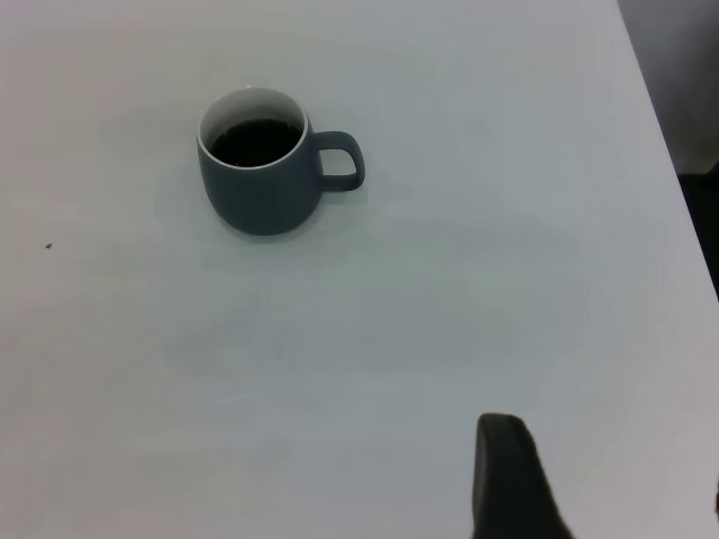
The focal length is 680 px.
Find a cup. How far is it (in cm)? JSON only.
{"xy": [263, 185], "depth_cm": 45.9}
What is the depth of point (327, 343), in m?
0.46
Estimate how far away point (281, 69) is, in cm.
58.0
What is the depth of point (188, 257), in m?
0.49
